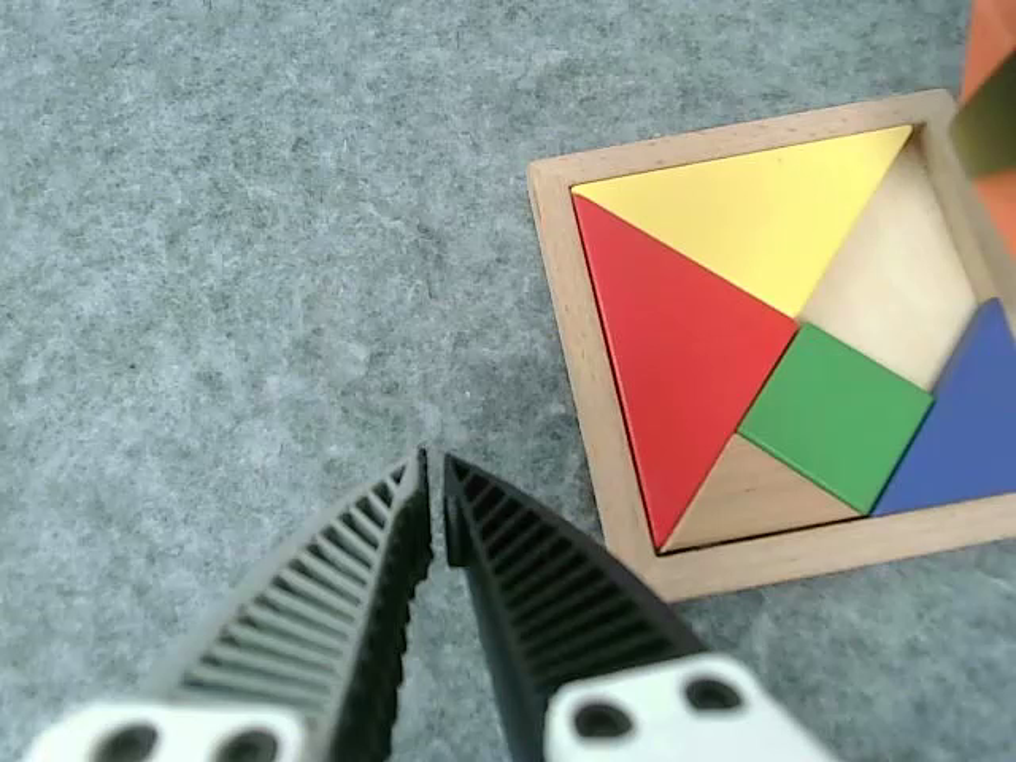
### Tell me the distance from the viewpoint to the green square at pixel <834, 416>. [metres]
0.167 m from the camera.

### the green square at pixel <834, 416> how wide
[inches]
Probably around 1.3 in.

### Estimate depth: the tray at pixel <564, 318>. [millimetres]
Somewhere near 174 mm.

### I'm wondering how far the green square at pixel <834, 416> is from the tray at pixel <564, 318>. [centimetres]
They're about 6.6 cm apart.

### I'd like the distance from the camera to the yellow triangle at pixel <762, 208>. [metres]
It's about 0.178 m away.

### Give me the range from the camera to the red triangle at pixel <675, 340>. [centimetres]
About 17.1 cm from the camera.

